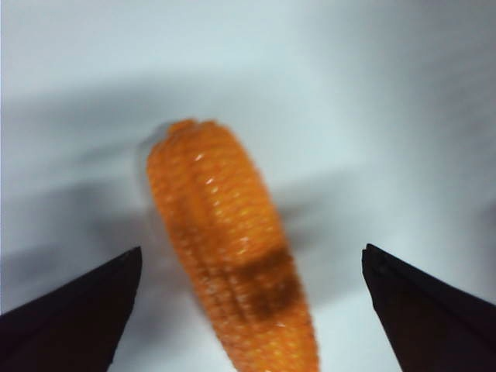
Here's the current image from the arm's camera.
**Question:** Figure out the distance from the fingertips to the corn at 232,247.
1) 4.2 cm 2) 7.5 cm 3) 2.4 cm 4) 1.3 cm
**Answer:** 3) 2.4 cm

